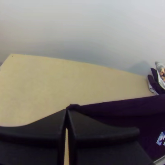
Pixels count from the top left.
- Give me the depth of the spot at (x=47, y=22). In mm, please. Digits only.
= 528
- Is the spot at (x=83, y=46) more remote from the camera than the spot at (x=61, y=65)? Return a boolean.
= True
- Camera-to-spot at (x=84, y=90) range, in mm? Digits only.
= 427
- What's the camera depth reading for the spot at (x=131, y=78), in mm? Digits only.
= 636
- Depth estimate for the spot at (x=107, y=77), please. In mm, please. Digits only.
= 555
